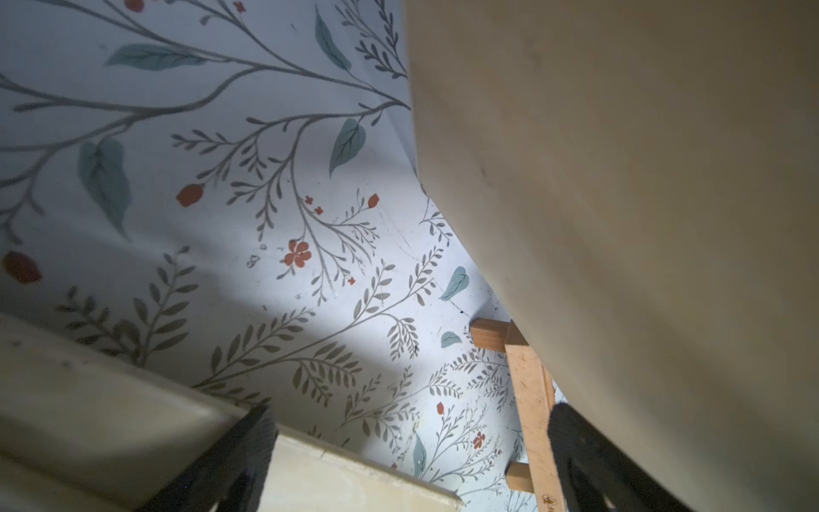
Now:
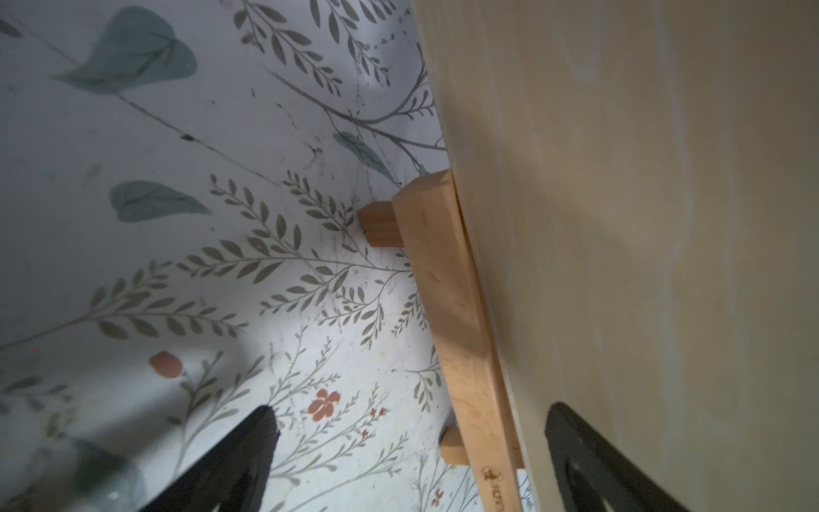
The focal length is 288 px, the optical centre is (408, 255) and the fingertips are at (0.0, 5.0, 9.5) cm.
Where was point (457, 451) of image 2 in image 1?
[521, 481]
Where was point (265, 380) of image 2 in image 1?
[463, 422]
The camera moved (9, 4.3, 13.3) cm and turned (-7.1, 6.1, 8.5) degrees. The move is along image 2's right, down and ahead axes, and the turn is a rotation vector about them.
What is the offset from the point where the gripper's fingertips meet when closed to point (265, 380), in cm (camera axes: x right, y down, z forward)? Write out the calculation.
Same point in image 1: (463, 422)
Lens distortion: small
Corrected for the turn = (463, 422) rotated by (7.1, -6.1, -8.5) degrees = (449, 368)
Shift in x = 449 - 265 = 184 px
Pixels from centre = 449 - 408 = 41 px
Depth = (focal length * move right - pixels from centre * move ahead) / shift = (288 * 9 - 41 * 13.3) / 184 = (2592 - 545.3) / 184 = 2046.7 / 184 = 11.1 cm
Right of the camera ~ -5.5 cm
Down from the camera ~ 4.5 cm
Offset = (right, down, depth) - fingertips = (-5.5, 4.5, 11.1) - (0.0, 5.0, 9.5) = (-5.5, -0.5, 1.6) cm
Is that point where the fingertips would close? no
